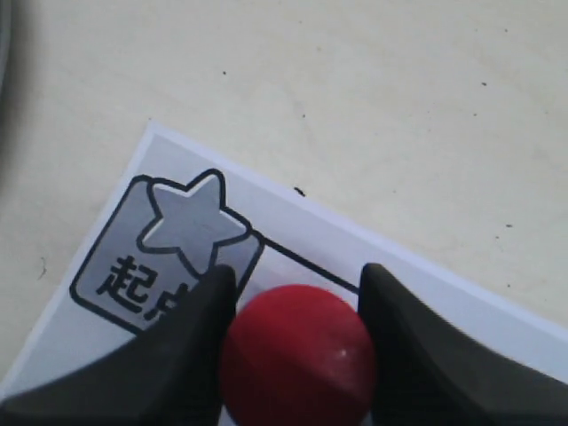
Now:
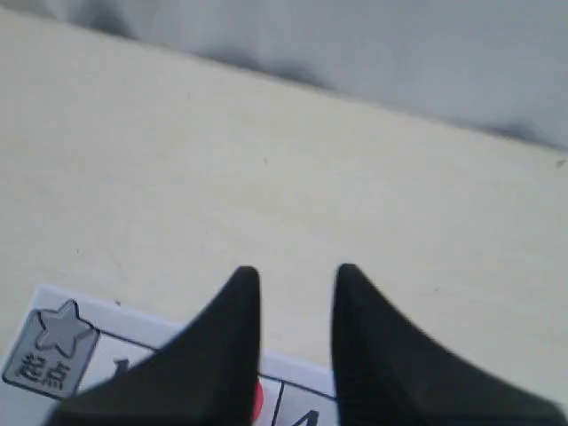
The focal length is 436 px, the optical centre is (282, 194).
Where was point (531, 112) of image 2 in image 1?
out of view
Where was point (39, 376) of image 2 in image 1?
[141, 302]
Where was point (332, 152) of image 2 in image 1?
out of view
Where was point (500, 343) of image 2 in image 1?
out of view
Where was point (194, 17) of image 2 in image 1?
out of view
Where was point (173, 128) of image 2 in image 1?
out of view
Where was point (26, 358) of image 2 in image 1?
[118, 262]
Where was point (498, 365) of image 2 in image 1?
out of view
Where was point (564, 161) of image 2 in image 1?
out of view
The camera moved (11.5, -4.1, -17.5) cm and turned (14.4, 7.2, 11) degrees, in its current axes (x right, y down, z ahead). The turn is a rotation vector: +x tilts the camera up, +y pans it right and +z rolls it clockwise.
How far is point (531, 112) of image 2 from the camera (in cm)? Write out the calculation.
Match in image 1: out of view, so can't triangulate
Estimated depth ≈ 38.4 cm
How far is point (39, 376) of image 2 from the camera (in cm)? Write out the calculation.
Match in image 1: (141, 302)
Lens distortion: small
Corrected for the turn = (141, 302) rotated by (-14.4, -7.2, -11) degrees = (97, 474)
Parallax in y = 474 − 376 = 98 px
Pixels from centre = 474 − 194 = 280 px
Depth = (focal length × move down − pixels from centre × move ahead) / parallax = (436 × (-4.1) − 280 × (-17.5)) / 98 = (-1787.6 − (-4900)) / 98 = 3112.4 / 98 = 31.8 cm
